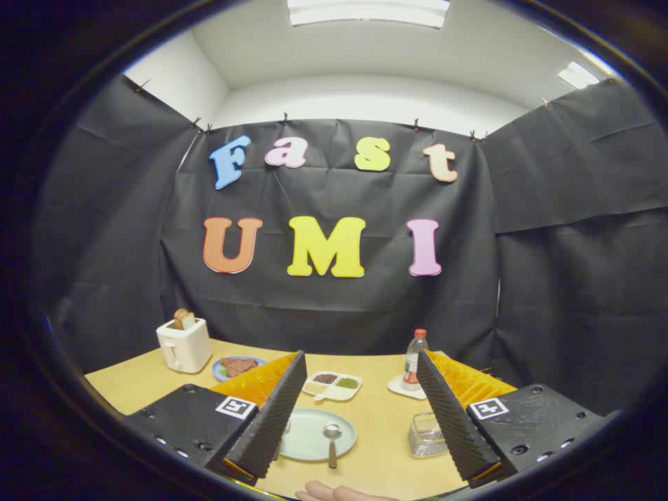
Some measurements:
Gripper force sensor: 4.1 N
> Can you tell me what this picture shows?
A two-jawed gripper reaches over a table with a toaster, dishes, a spoon and a bottle, in front of black curtains with colourful letters spelling "Fast UMI".
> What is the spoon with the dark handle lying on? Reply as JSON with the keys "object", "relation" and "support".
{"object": "spoon", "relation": "on", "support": "plate"}
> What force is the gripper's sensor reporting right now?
The gripper's force sensor reads 4.1 N.
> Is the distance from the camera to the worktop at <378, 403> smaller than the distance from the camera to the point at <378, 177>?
Yes.
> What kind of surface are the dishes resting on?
A light wooden table
